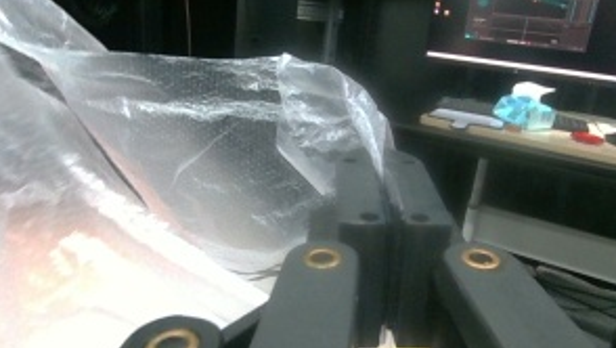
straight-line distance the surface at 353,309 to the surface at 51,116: 0.164 meters
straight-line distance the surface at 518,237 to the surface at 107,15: 1.555 meters
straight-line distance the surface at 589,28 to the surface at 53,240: 1.506 meters
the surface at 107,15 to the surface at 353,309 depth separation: 1.395 meters
